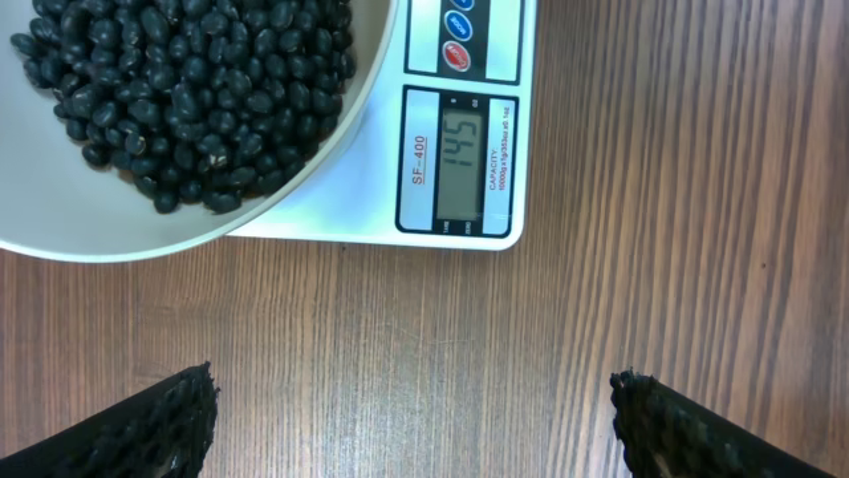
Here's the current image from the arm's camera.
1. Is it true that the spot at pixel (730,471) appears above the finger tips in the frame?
no
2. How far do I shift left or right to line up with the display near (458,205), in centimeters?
right 1.6cm
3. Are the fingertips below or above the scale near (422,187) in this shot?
below
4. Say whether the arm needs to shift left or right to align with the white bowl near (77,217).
left
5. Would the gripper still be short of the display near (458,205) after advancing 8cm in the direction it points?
yes
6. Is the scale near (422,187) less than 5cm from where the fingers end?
no
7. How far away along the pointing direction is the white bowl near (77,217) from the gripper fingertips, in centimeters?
6.3cm
